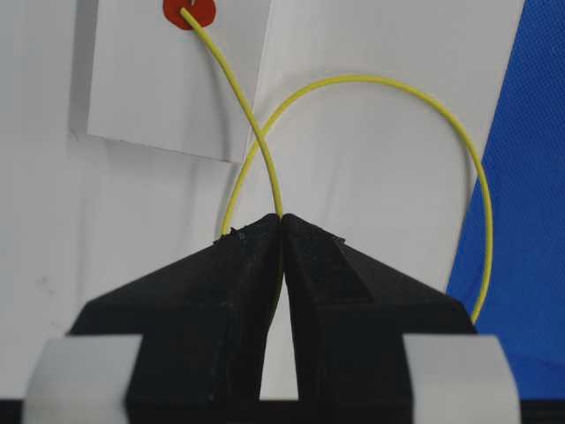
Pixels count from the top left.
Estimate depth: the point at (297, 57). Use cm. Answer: 20.2 cm
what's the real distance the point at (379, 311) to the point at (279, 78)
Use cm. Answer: 14.4 cm
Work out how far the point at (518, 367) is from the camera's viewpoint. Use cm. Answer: 25.0 cm
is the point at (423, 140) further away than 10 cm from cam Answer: yes
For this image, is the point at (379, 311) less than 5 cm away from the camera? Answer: no
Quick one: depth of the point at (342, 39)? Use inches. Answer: 7.9 in
